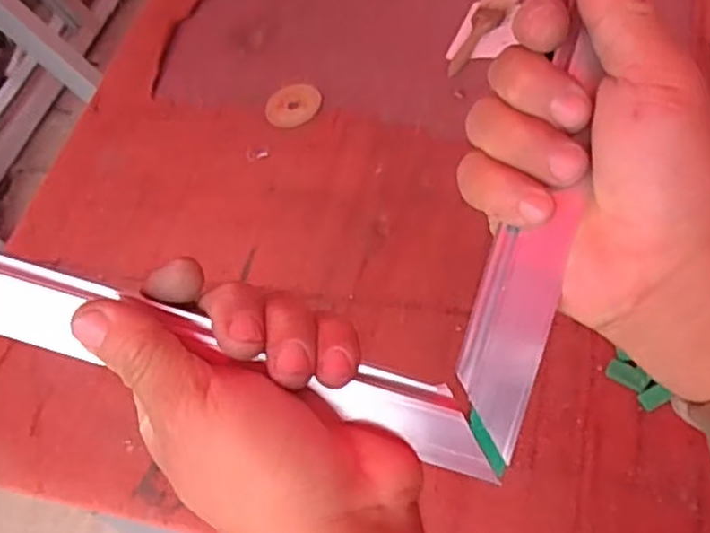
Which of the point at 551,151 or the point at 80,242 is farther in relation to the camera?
the point at 80,242

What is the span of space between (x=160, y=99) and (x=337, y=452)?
934 millimetres

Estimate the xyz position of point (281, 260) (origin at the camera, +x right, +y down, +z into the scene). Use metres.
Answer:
(-0.091, -0.007, 0.885)

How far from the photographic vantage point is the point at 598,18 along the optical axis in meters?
0.245

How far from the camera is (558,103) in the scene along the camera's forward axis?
24.9cm

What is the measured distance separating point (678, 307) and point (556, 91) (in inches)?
3.34

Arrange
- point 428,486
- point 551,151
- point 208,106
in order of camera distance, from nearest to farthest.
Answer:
point 551,151
point 428,486
point 208,106

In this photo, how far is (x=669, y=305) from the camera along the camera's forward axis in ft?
0.790

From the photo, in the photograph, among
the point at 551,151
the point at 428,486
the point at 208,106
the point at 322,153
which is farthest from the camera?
the point at 208,106

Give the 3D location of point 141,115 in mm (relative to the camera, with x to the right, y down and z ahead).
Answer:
(-314, -222, 1061)

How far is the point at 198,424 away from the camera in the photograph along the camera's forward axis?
227mm

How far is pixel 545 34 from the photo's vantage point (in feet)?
0.826

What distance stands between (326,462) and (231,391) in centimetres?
3.8

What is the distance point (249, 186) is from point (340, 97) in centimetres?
17.6

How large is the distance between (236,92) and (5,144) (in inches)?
55.58

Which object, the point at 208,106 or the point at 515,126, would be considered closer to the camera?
the point at 515,126

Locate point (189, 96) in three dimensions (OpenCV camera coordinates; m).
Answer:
(-0.242, -0.248, 1.055)

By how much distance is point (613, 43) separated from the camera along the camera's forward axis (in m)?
0.240

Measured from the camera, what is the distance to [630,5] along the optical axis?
238mm

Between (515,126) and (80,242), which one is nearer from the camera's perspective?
(515,126)

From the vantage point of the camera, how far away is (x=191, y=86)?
106.7cm

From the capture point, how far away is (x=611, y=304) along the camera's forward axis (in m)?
0.250

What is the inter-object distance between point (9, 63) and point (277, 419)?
246.3cm
